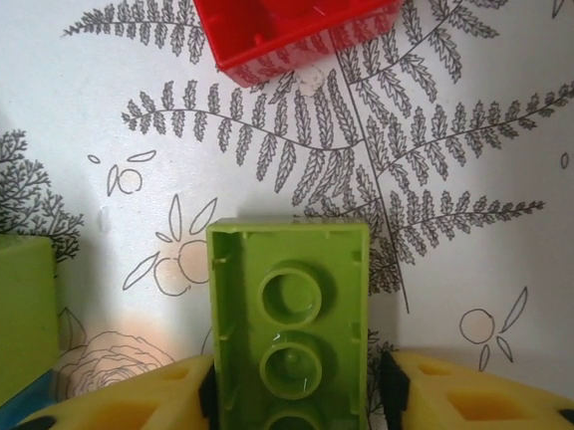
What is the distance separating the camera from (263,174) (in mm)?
88

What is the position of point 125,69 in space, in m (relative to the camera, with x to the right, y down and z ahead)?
(-0.036, -0.033, 0.088)

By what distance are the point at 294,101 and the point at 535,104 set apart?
0.050 m

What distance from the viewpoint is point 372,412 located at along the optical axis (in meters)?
0.094

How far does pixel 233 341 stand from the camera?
8.6 centimetres

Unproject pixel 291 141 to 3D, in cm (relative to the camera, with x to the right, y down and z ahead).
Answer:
(0.1, -1.6, 8.6)

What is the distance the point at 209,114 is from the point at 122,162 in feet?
0.078

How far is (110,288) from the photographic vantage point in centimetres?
9.6

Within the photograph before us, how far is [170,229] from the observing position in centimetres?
9.2

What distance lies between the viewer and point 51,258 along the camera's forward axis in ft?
0.299

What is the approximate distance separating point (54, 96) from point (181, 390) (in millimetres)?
71

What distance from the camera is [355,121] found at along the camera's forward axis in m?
0.084

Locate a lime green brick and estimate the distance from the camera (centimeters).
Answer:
[288, 343], 8.1 centimeters

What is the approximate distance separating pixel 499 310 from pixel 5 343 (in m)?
0.105

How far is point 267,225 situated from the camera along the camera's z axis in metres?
0.077

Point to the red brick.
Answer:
(296, 24)
